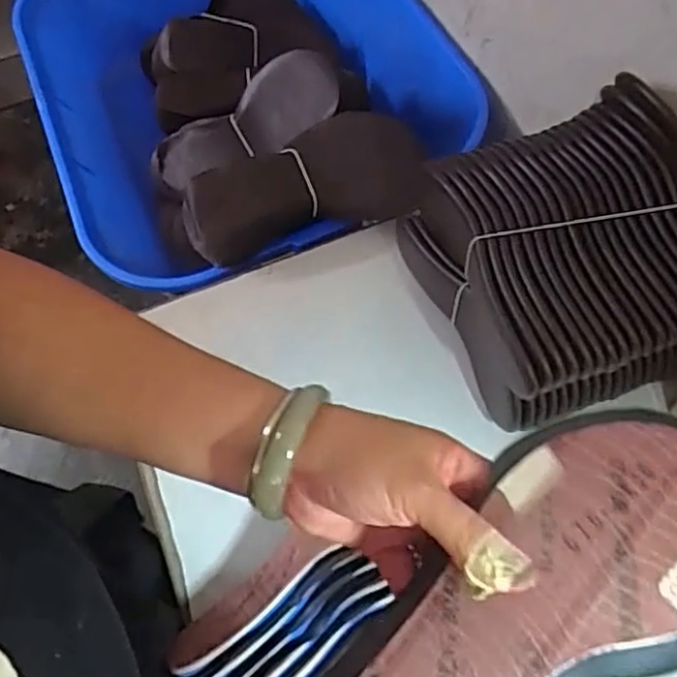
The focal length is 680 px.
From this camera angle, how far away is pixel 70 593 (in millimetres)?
331

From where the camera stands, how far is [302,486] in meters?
0.337

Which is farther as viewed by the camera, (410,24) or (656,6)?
(410,24)

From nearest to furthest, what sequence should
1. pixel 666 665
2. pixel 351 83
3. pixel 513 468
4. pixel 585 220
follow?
pixel 666 665
pixel 513 468
pixel 585 220
pixel 351 83

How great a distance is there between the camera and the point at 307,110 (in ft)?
2.440

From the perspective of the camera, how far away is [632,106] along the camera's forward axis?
575 mm

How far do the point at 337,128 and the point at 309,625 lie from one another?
0.462m

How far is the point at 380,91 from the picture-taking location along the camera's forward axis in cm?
97.0

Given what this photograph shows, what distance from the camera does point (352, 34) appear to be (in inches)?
38.43

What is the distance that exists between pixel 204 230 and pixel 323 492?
42.7 cm

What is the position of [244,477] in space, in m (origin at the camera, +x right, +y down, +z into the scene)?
(-0.049, 0.068, 0.353)

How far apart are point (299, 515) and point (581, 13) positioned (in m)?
0.571

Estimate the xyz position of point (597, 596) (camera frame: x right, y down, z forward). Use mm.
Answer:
(107, 106, 313)

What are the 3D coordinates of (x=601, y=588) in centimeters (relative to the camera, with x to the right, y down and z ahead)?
(11.0, 10.3, 31.4)

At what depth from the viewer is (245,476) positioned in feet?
1.157

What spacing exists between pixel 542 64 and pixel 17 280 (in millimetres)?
607

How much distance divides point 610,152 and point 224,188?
1.189ft

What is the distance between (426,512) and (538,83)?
1.932 ft

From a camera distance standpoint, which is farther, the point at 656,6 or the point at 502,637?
the point at 656,6

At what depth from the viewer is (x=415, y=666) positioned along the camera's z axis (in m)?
0.325

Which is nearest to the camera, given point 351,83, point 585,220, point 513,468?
point 513,468

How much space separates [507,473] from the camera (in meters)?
0.347
